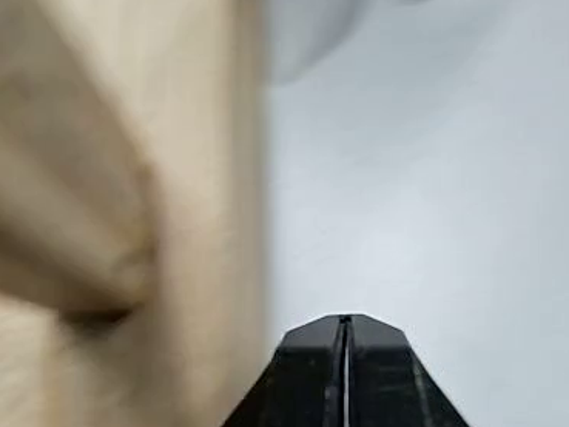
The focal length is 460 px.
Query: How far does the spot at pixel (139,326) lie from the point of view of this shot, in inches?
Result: 3.9 inches.
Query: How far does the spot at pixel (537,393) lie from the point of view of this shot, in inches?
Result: 3.5 inches.
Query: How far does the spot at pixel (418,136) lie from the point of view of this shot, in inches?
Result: 5.1 inches.
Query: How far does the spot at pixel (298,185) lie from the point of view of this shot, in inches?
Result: 4.9 inches.
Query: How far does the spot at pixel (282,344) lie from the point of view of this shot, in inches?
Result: 2.9 inches.
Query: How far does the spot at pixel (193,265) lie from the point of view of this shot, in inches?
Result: 4.2 inches.
